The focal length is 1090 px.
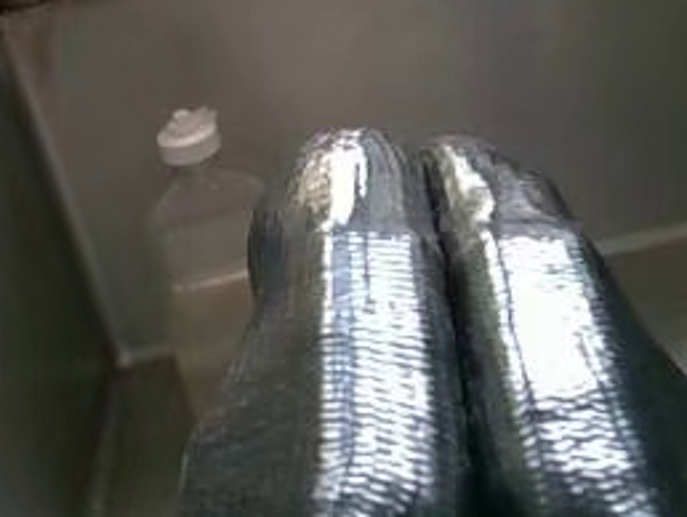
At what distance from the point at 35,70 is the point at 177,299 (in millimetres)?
142

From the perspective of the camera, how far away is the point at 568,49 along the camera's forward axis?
0.57 meters

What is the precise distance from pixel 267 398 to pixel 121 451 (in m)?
0.53

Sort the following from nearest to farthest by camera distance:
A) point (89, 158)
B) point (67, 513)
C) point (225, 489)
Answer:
point (225, 489) → point (67, 513) → point (89, 158)

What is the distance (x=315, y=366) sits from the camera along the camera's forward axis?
64 mm

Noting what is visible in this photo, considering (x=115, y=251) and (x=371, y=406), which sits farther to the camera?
(x=115, y=251)

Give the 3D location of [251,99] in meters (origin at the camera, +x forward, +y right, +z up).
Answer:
(0.571, -0.050, 0.087)

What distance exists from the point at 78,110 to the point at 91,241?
2.96 inches

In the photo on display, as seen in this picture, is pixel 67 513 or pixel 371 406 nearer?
pixel 371 406

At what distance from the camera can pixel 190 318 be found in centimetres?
54.1

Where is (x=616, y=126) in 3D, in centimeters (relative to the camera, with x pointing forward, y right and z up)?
(59.5, 15.4, 7.5)

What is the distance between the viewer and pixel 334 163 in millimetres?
84

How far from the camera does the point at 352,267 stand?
2.78 inches

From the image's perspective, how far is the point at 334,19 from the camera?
1.812ft

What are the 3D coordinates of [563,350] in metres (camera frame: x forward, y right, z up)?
(0.065, 0.013, -0.005)

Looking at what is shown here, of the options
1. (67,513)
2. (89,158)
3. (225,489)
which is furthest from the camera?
(89,158)

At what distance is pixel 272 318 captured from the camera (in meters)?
0.07

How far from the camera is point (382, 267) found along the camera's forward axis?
0.234 ft

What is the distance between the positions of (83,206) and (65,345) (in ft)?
0.27

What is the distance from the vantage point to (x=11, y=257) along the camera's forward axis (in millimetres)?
491

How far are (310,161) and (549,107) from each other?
519 mm

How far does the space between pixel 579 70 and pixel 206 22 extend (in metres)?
0.21
